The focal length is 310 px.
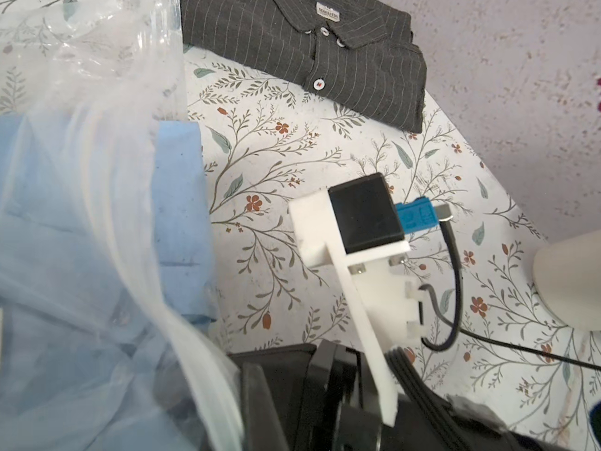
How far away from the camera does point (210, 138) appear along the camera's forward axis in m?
0.28

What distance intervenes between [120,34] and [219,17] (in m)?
0.10

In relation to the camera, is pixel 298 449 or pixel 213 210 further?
pixel 213 210

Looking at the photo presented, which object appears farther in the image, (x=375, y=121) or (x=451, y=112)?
(x=451, y=112)

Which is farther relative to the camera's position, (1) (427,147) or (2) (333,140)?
(1) (427,147)

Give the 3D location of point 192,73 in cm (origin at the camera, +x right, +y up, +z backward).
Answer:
(-11.0, 14.3, -29.2)

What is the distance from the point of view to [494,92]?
1.486 feet

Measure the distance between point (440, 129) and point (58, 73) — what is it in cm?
42.9

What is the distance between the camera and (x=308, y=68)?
33.6cm

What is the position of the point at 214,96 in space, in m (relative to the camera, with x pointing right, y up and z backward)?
(-0.087, 0.121, -0.295)

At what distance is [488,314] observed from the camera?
13.61 inches

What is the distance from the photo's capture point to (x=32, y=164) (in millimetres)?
187

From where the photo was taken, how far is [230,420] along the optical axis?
0.228 feet

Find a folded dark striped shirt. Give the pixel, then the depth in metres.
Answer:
[306, 38], 0.353 metres

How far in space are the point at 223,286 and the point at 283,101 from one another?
19.9cm

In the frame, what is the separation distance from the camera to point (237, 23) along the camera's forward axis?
1.005ft

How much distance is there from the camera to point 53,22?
0.25 meters

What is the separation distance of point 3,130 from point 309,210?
0.23 m
